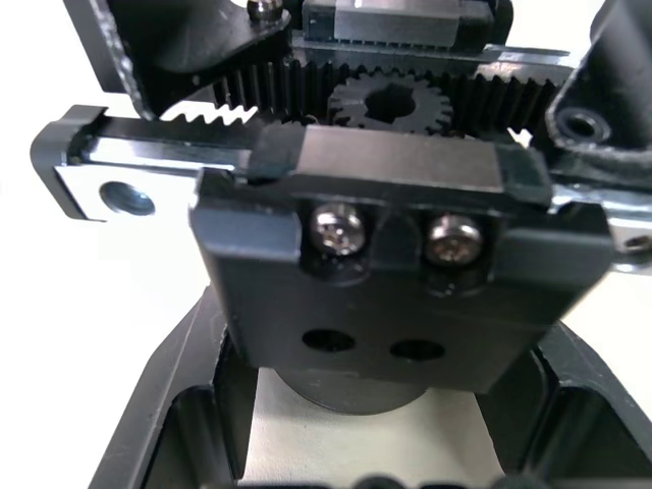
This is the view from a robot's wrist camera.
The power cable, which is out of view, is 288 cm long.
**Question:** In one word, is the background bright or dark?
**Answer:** Bright

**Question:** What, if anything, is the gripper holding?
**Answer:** Nothing visible

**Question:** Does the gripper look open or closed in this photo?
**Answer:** It looks open

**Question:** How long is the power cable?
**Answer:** The power cable is 288 cm long.

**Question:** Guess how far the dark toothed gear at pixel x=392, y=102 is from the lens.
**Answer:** 0.068 m.

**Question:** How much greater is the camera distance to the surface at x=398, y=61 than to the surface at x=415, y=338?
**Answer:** 0.022 m.

